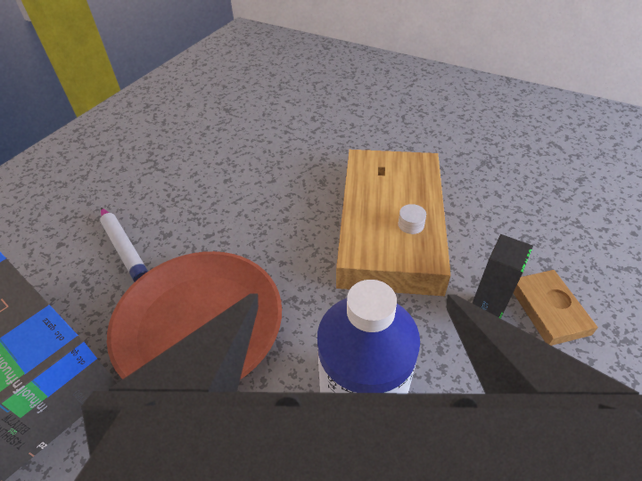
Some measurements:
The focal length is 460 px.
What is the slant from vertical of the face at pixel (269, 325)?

About 51 degrees

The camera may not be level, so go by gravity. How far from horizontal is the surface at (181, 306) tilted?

About 0 degrees

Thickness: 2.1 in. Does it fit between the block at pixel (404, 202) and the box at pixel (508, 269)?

Nope

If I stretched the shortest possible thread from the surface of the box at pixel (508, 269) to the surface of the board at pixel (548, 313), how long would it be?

About 0.6 in

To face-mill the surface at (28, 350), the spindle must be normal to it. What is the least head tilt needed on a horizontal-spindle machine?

About 90 degrees

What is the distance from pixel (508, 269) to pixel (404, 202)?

About 6.1 in

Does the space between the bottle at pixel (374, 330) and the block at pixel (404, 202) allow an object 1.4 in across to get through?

Yep

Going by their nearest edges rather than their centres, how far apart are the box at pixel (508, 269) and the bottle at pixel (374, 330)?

About 3.6 in

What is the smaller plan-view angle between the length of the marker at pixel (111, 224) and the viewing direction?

About 34 degrees

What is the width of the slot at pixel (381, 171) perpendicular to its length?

About 0.3 in

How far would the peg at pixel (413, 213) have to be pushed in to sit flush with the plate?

About 0.6 in

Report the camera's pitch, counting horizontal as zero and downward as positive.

About 48 degrees

